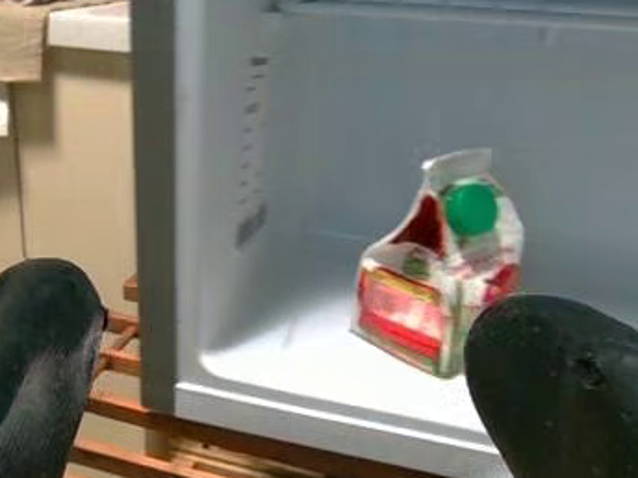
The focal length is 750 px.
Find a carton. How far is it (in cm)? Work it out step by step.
Position in the image: (440, 288)
Edge pixels: (387, 351), (497, 181)
Size in pixels = sqrt((497 - 387)**2 + (351 - 181)**2) = 202 px
Real size ~ 11.2 cm
Depth = focal length * real size / size in pixels = 750 * 11.2 / 202 = 41.6 cm
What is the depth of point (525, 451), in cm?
8.9
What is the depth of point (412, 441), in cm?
38.5
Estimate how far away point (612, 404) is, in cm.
7.1
